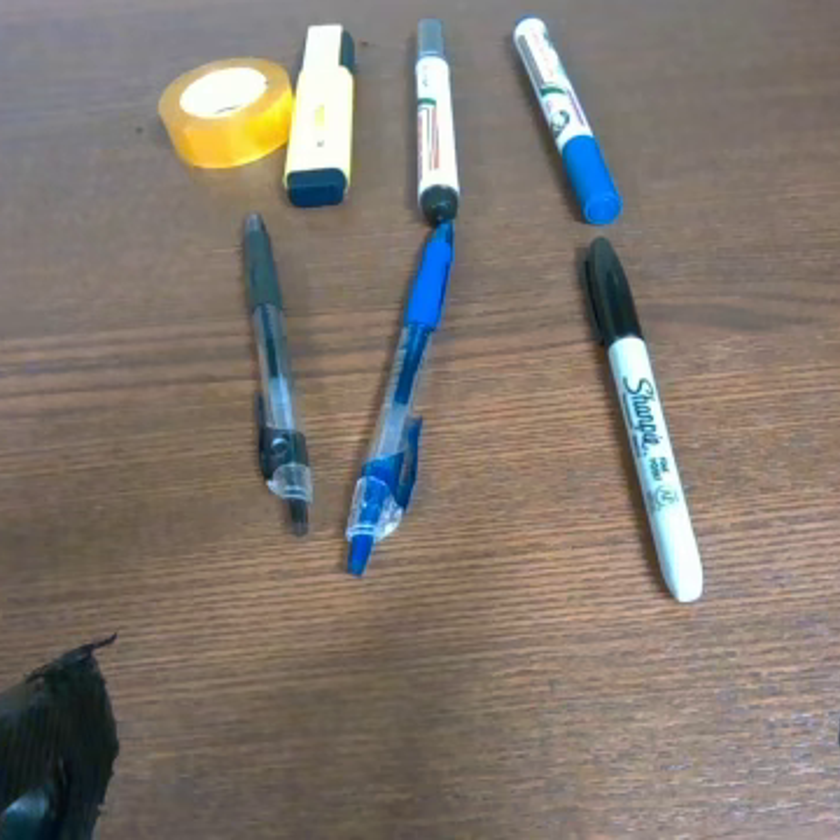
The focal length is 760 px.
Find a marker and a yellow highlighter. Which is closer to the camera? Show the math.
Marker: pixel (610, 292), depth ≈ 25.8 cm
Yellow highlighter: pixel (318, 155), depth ≈ 30.4 cm
Comparison: 25.8 < 30.4
Closer: marker
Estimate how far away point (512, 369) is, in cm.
25.4
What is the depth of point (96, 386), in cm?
25.7
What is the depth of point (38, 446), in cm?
24.3
